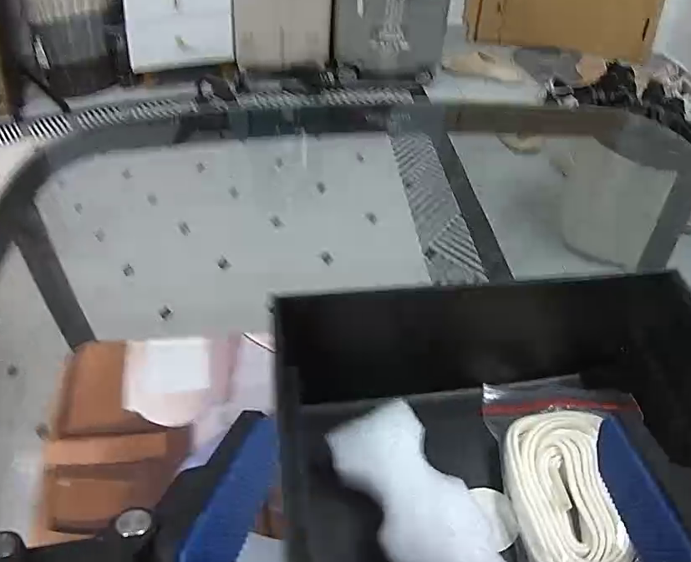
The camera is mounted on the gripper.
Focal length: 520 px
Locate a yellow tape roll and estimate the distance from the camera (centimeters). no yellow tape roll in view
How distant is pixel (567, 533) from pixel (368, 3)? around 150.7 cm
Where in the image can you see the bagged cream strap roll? (560, 494)
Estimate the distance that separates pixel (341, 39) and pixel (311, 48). around 9.7 cm
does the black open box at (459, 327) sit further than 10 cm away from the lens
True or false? true
